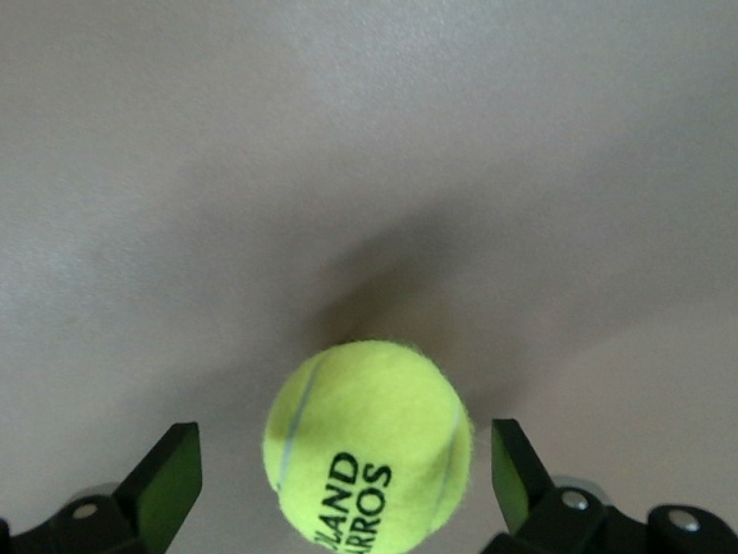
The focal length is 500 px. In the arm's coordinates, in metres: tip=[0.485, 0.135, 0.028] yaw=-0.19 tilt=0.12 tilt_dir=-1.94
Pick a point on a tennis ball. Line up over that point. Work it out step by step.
Tennis ball: pixel (369, 439)
Where the gripper would land: (346, 429)
Gap right in the image ≈ 0.008 m
Gap up in the image ≈ 0.010 m (as if seen from straight overhead; perspective puts the point's pixel below the landing spot)
Image right, in the arm's axes = (cos(yaw), sin(yaw)) = (cos(-0.19), sin(-0.19)) = (0.982, -0.189)
Image up, in the arm's axes = (-sin(yaw), cos(yaw)) = (0.189, 0.982)
Move = gap right × image right + gap up × image up = 0.008 × (0.982, -0.189) + 0.010 × (0.189, 0.982) = (0.010, 0.008) m
Target = tip + move = (0.485, 0.135) + (0.010, 0.008) = (0.495, 0.143) m
Length of the move = √(0.010² + 0.008²) = 0.013 m
Already lined up (within 0.02 m)? 0.013 < 0.02, so yes
